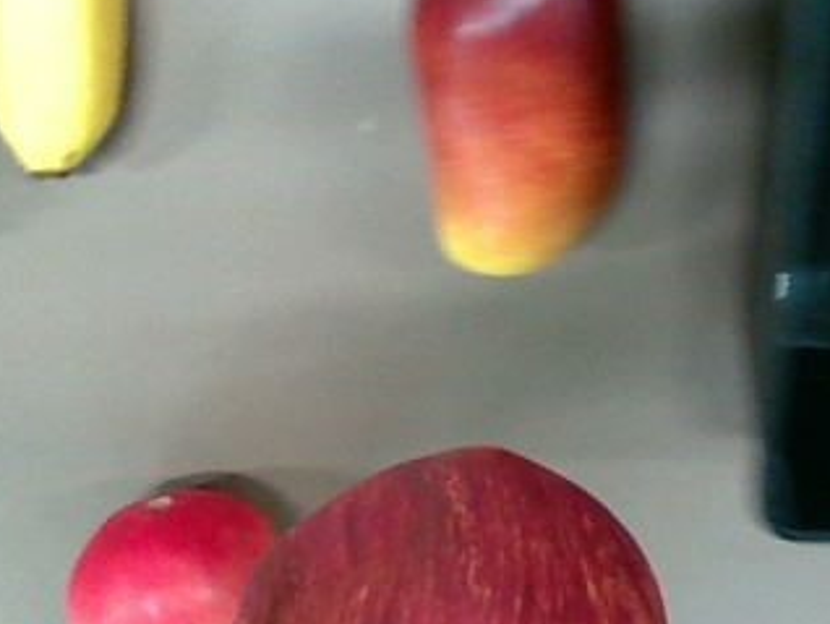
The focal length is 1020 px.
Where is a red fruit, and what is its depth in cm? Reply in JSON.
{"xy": [515, 3], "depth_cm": 26.4}
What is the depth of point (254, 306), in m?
0.37
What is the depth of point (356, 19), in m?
0.32
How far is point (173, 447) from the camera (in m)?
0.39
